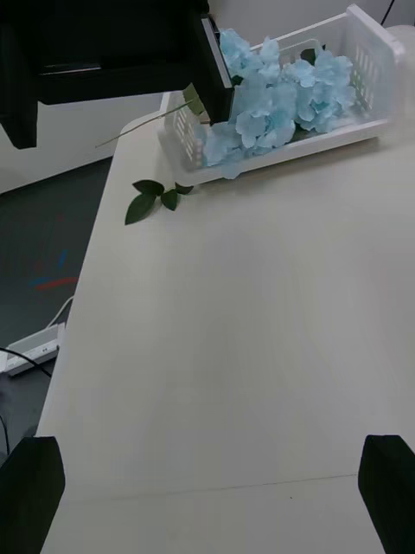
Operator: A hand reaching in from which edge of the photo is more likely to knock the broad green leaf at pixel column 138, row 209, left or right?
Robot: left
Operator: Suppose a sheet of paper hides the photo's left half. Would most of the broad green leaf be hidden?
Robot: yes
